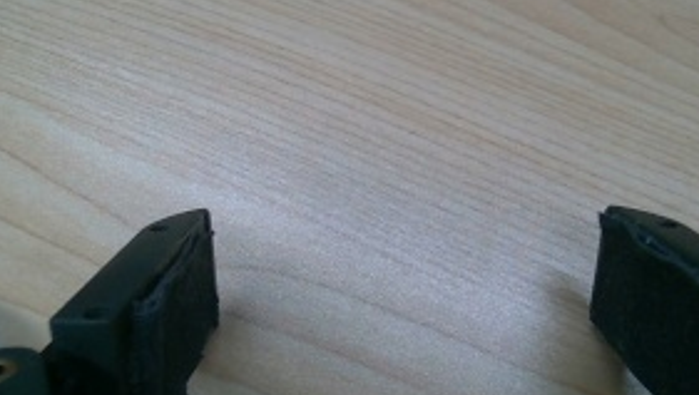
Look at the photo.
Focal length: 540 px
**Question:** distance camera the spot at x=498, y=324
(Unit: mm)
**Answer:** 104 millimetres from the camera.

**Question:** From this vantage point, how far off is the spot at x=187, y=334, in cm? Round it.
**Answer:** Its depth is about 8 centimetres.

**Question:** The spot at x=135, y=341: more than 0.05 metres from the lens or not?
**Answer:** yep

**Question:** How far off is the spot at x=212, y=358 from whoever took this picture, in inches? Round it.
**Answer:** The depth is 4 inches.

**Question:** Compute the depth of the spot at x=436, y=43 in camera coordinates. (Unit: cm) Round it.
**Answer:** The spot at x=436, y=43 sits about 14 centimetres away.

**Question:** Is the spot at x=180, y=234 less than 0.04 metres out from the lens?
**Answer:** nope

